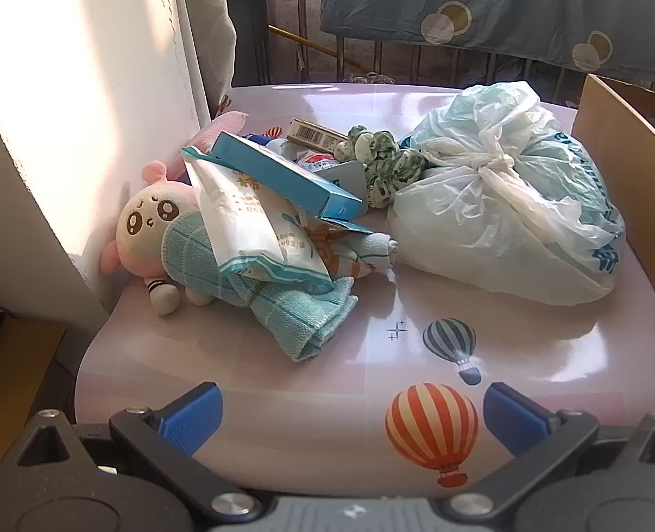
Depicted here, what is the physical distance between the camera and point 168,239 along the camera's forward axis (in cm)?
28.8

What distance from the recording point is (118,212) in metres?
0.368

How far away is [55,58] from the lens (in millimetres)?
240

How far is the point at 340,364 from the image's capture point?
282 mm

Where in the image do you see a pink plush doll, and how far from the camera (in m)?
(146, 226), 0.324 m

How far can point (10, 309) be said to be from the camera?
0.418 metres

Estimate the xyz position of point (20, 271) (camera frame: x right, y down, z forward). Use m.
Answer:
(-0.323, -0.001, 0.336)

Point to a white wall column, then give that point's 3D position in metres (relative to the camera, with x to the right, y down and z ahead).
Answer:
(51,84), at (-0.222, -0.147, 0.244)

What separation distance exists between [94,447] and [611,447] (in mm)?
126

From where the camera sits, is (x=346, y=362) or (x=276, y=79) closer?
(x=346, y=362)

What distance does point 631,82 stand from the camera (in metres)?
1.179

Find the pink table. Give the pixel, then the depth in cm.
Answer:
(540,345), 27.9 cm

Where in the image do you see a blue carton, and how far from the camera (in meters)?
(284,177), 0.288 meters

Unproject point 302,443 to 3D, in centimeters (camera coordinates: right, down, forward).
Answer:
(-1.8, 11.6, 24.8)

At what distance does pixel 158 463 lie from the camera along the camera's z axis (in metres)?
0.070

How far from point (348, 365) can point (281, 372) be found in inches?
1.89

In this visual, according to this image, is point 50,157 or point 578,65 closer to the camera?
point 50,157

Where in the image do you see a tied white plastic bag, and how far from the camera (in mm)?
[507,209], 288 mm

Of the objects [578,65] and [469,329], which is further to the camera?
[578,65]

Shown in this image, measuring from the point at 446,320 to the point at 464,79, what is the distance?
1483 mm

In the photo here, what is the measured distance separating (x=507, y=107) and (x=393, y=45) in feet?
4.310

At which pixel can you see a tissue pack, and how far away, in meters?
(252, 231), 0.254 meters

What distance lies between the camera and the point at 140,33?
341 millimetres
